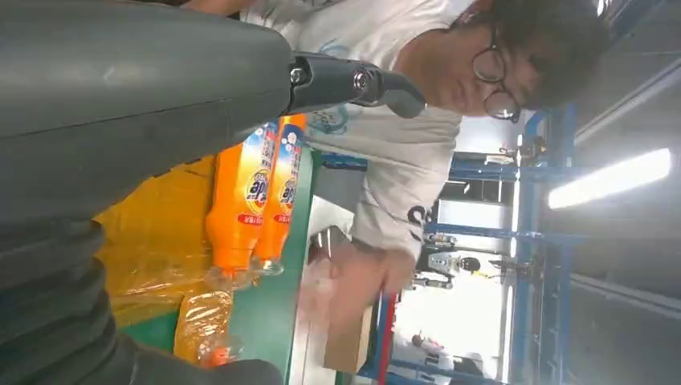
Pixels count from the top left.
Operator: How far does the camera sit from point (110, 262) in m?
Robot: 0.335
